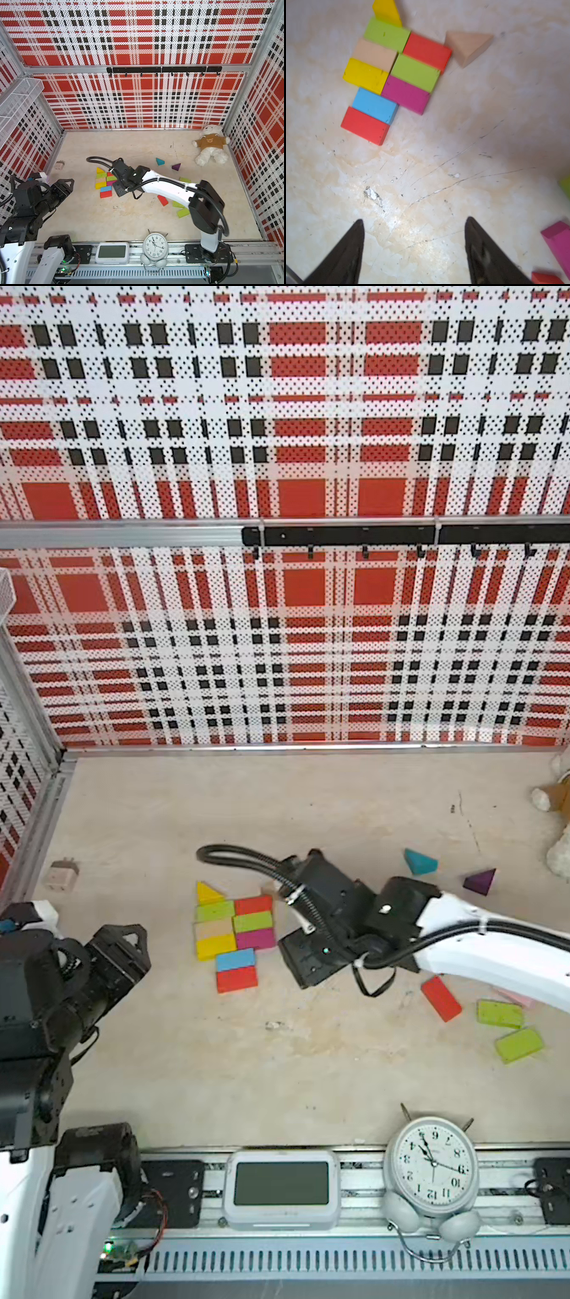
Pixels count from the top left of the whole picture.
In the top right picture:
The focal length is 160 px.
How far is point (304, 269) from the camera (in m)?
0.227
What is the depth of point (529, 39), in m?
0.211
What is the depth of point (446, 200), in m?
0.212
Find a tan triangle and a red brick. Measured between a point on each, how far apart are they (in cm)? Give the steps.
Tan triangle: pixel (468, 47), depth ~ 18.9 cm
Red brick: pixel (364, 125), depth ~ 21.3 cm
Gap in the image plane ~ 15.5 cm
Depth gap = 21.3 - 18.9 = 2.4 cm
Total distance = sqrt(gap in the image plane**2 + depth gap**2) = sqrt(15.5**2 + 2.4**2) = 15.7 cm
